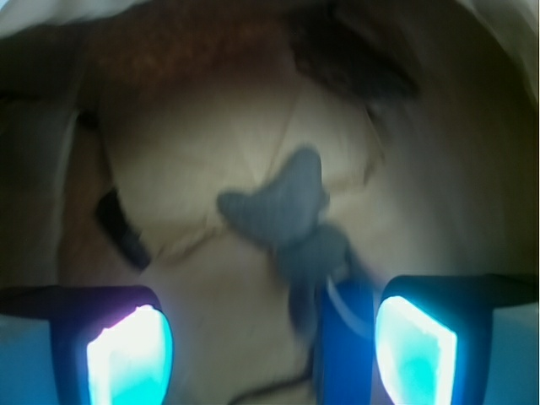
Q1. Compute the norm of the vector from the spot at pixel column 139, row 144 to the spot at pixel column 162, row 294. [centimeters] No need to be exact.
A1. roughly 9 cm

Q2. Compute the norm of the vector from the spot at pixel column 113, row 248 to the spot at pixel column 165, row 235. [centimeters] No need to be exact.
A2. roughly 3 cm

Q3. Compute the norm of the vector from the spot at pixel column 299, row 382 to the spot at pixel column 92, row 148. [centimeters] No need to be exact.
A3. roughly 18 cm

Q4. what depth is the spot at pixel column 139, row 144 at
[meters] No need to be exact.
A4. Estimated at 0.16 m.

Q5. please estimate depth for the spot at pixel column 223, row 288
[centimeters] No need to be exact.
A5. I'd estimate 15 cm.

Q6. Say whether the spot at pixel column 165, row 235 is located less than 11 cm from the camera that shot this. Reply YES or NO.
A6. NO

